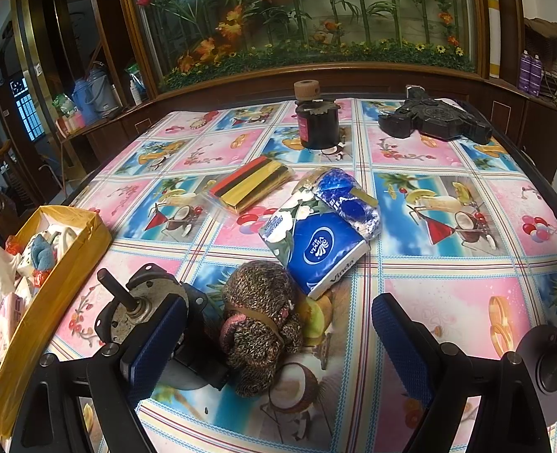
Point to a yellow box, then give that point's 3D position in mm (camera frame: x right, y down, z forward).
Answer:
(83,231), at (-214, 5, 221)

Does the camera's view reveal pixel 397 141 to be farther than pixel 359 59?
No

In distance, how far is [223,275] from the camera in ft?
0.663

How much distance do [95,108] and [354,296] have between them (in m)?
1.830

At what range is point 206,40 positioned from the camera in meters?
1.011

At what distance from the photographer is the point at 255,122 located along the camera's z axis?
1.493 feet

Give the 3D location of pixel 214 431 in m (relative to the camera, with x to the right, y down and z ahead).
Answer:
(-0.038, 0.122, 0.113)

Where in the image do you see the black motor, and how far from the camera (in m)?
(139, 307), 0.121 m

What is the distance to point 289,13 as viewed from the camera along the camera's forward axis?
89.5 centimetres

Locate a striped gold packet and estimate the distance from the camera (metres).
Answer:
(252,184), 0.259 metres

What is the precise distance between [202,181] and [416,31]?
4.055 feet

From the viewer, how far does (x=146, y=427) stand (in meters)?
0.113

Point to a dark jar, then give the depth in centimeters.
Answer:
[316,120], 30.4 centimeters

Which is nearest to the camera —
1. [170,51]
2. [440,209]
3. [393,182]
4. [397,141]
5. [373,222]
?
[373,222]

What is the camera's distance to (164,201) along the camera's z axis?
12.02 inches

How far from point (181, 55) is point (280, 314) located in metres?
1.494

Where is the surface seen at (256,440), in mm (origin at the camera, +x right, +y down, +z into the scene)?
(-12, 121, 107)

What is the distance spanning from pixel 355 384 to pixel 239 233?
0.162 meters

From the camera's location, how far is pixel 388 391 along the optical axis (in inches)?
4.56

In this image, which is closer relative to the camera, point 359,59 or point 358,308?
point 358,308

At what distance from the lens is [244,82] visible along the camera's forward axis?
1.106m
